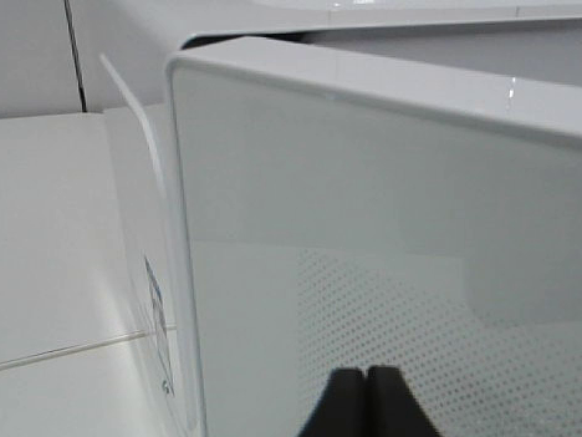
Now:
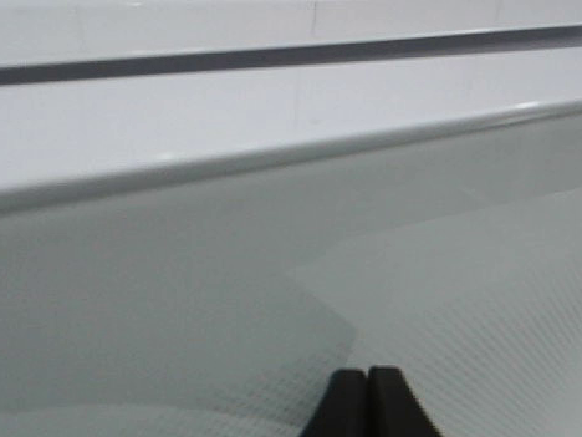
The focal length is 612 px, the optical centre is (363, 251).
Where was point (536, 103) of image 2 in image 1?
out of view
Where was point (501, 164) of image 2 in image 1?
out of view
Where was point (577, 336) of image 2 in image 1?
out of view
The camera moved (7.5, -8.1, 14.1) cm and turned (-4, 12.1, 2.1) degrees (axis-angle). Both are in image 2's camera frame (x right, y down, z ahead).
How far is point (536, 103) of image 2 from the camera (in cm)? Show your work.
In image 1: out of view, so can't triangulate
Estimated depth ≈ 12.0 cm
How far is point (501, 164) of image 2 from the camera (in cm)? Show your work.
In image 1: out of view, so can't triangulate
Estimated depth ≈ 12.0 cm
